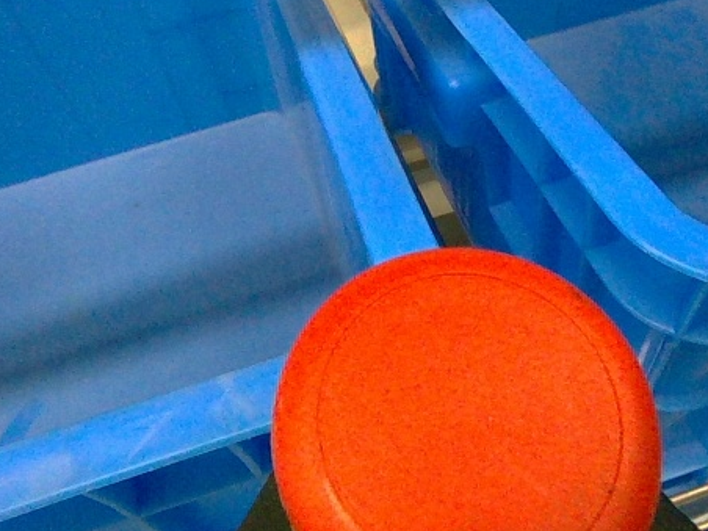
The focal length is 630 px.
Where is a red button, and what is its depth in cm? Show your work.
Position in the image: (469, 433)
Endpoints: (273, 431), (660, 431)
Apparent size = 660 - 273 = 387 px
True size ≈ 3.9 cm
Depth = focal length · true size / apparent size = 630 · 3.9 / 387 = 6.3 cm
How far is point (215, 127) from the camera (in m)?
0.43
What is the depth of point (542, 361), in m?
0.06
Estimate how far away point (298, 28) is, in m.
0.21
